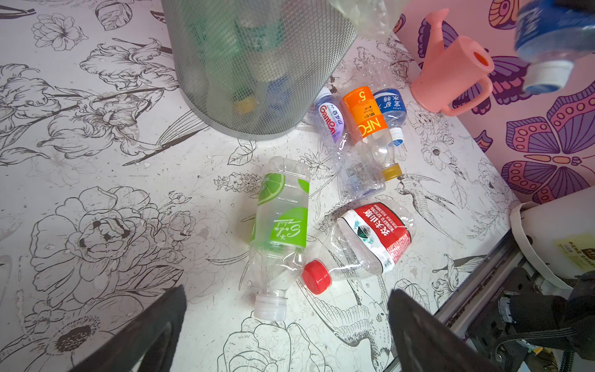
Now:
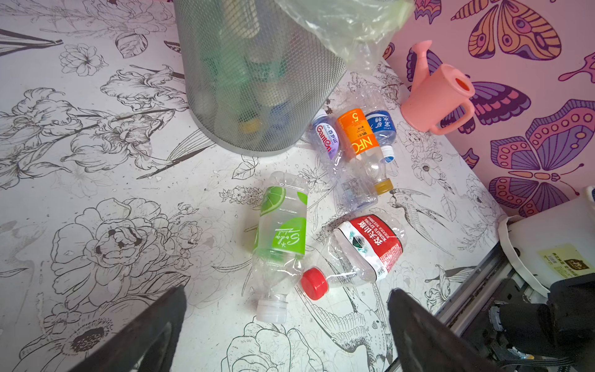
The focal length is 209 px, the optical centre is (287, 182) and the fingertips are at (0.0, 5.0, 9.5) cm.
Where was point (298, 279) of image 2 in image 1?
[299, 272]
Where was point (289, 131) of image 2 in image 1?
[290, 112]
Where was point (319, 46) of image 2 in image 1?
[324, 5]
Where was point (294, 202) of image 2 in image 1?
[295, 190]
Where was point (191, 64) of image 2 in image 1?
[177, 33]
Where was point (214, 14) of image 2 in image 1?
out of view
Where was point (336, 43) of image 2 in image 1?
[344, 1]
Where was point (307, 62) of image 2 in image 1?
[309, 26]
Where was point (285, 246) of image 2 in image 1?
[285, 239]
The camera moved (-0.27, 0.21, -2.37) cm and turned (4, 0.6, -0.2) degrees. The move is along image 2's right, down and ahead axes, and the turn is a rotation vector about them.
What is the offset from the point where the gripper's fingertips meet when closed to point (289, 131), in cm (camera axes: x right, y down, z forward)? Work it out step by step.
Match in image 1: (290, 112)
Lens distortion: small
With the camera's turn undone = (290, 112) rotated by (-4, -0.6, 0.2) degrees = (288, 128)
Disparity in y = 128 - 131 = -3 px, too small to triangulate
Depth by eye ~ 30.4 cm
Right of the camera ~ 0.3 cm
Down from the camera ~ -6.9 cm
From the fingertips = (right, down, depth) - fingertips = (0.3, -6.9, 30.4) - (0.0, 5.0, 9.5) = (0.3, -11.9, 20.9) cm
Between the fingers? no
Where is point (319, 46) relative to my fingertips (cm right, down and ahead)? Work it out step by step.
Match in image 1: (324, 5)
Lens distortion: small
With the camera's turn undone = (324, 5) rotated by (-4, -0.6, 0.2) degrees = (320, 29)
Disparity in y = 29 - 46 = -17 px
Pixels from centre = 29 - 182 = -153 px
Depth = (focal length * move down - pixels from centre * move ahead) / disparity = (209 * 0.21 - (-153) * (-2.37)) / (-17) = (43.89 - 362.61) / (-17) = -318.72 / (-17) = 18.7 cm
Right of the camera ~ 2.9 cm
Down from the camera ~ -11.3 cm
From the fingertips = (right, down, depth) - fingertips = (2.9, -11.3, 18.7) - (0.0, 5.0, 9.5) = (2.9, -16.3, 9.2) cm
Between the fingers? no
